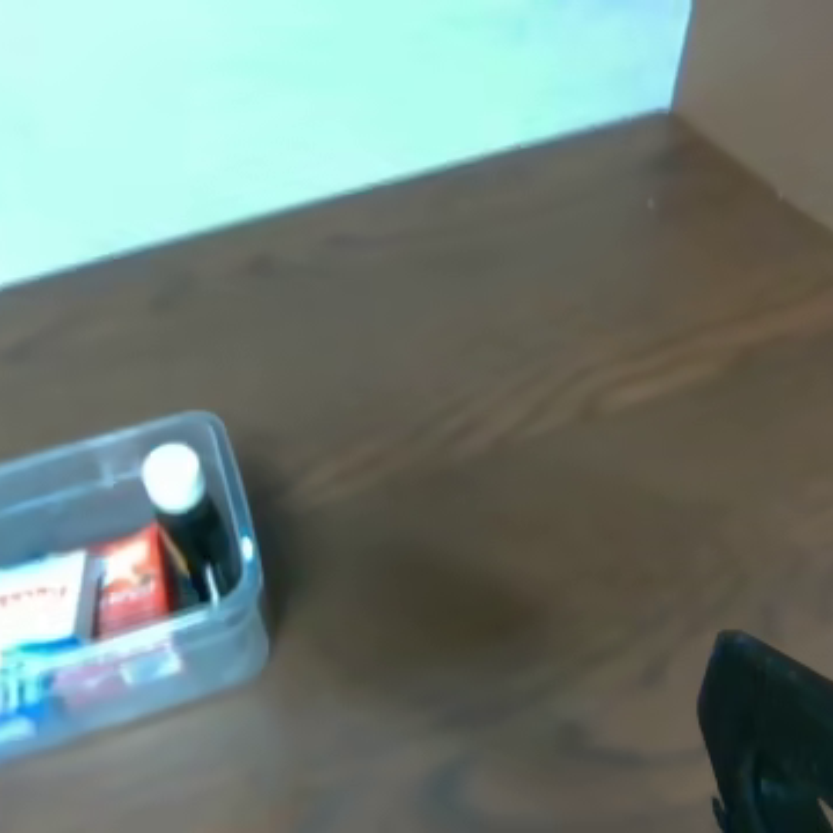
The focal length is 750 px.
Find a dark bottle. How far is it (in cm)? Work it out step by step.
Location: (174, 477)
Opposite edges: (164, 534), (218, 511)
Size in the image = √((218 - 164)² + (534 - 511)²) = 59 px
Physical size ≈ 3.0 cm
Distance = focal length × physical size / size in the image = 750 × 3.0 / 59 = 38.1 cm
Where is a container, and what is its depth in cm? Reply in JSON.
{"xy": [61, 498], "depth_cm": 43.7}
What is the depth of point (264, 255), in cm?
67.8
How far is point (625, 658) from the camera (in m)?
0.405
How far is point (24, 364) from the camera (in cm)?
61.5
